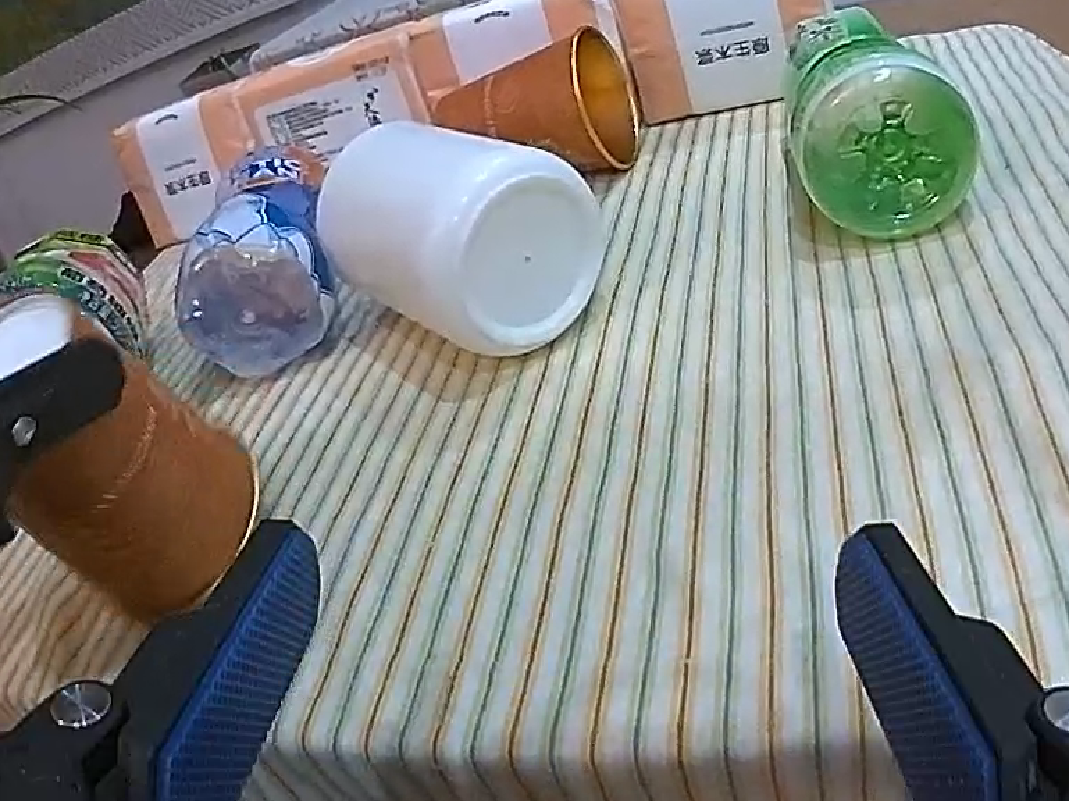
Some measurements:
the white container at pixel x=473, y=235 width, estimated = 6.5 cm
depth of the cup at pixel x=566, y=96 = 37.9 cm
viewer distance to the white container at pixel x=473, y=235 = 26.2 cm
